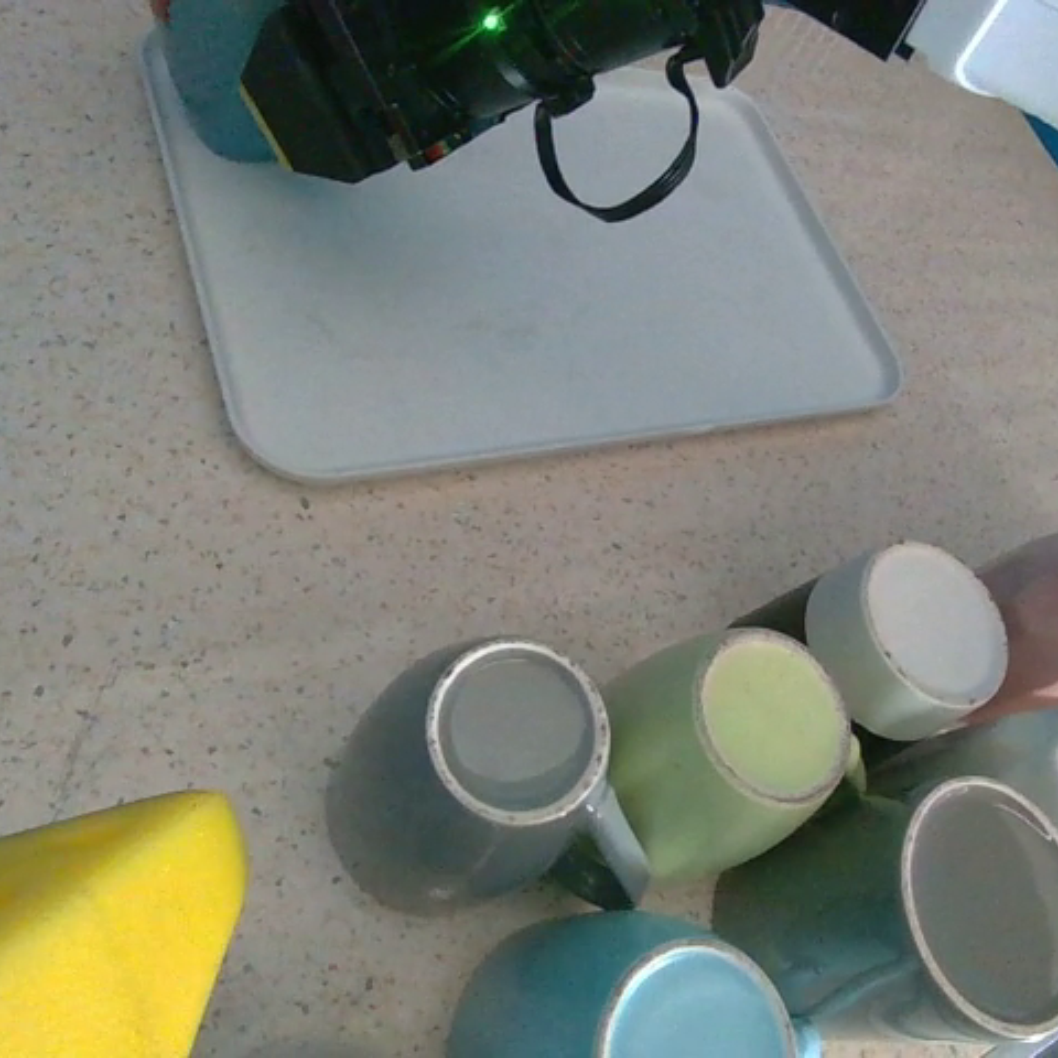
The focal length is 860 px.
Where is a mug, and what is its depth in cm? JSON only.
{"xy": [472, 772], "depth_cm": 22.5}
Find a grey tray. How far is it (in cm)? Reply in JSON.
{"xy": [437, 318], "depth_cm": 41.2}
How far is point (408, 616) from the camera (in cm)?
34.2
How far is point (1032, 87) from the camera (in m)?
0.234
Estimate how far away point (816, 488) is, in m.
0.468
